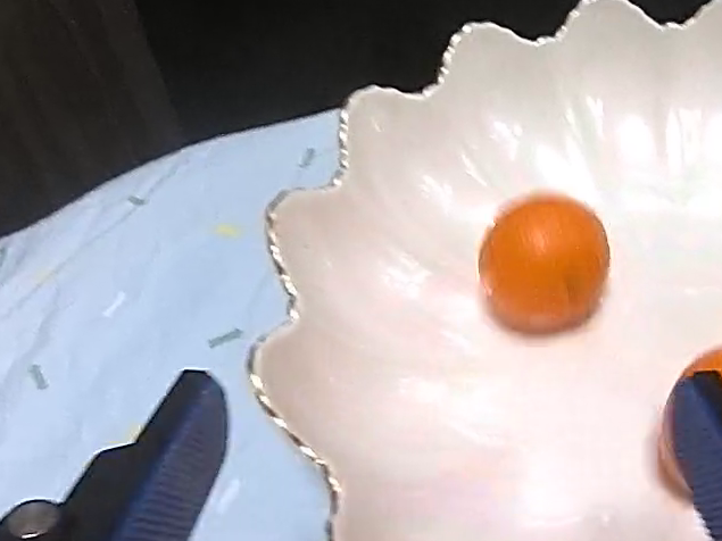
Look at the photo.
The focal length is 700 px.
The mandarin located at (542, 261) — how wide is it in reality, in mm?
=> Approx. 45 mm.
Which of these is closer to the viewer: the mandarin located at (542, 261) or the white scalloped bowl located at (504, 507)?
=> The white scalloped bowl.
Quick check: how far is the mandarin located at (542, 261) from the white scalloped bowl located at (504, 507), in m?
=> Approx. 0.081 m.
